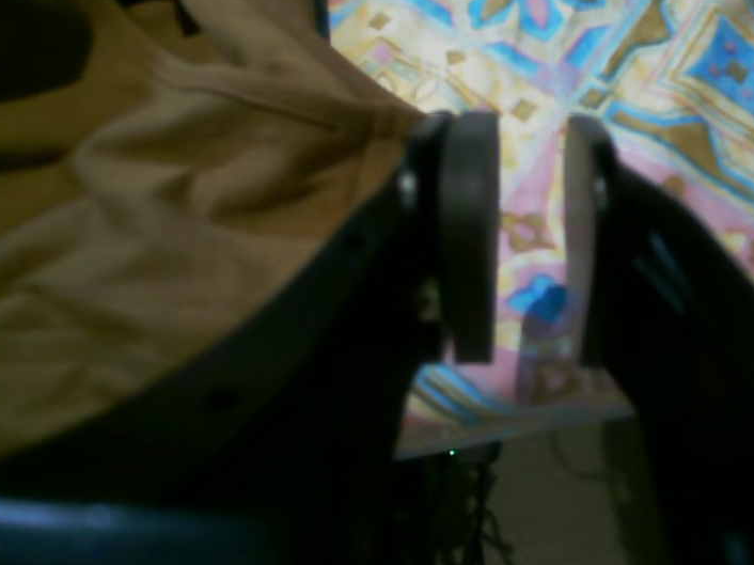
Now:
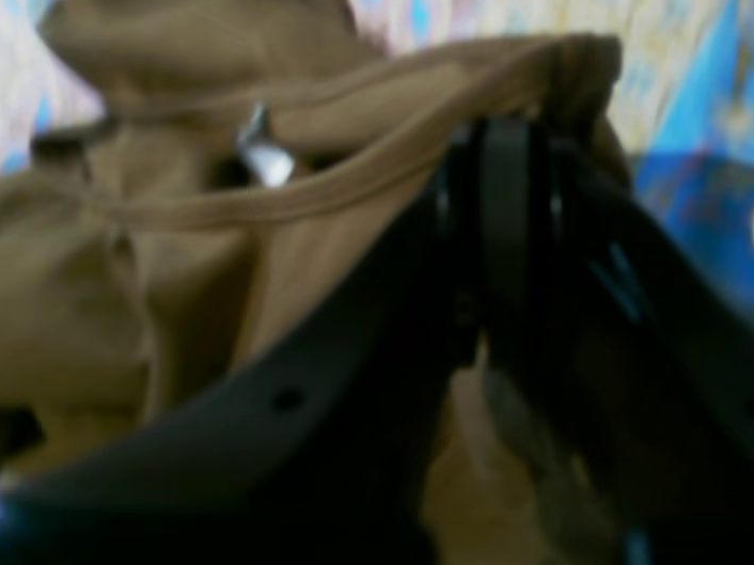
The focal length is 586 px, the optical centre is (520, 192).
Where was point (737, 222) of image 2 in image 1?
out of view
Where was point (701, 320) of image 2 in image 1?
on the gripper
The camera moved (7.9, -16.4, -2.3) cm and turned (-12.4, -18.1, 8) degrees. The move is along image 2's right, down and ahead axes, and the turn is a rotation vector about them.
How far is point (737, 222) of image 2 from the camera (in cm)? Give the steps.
Same point in image 1: out of view, so can't triangulate
Depth ~ 18.4 cm
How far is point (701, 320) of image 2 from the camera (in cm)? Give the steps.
Same point in image 1: it moves with the camera, so can't triangulate
Depth ~ 6.9 cm
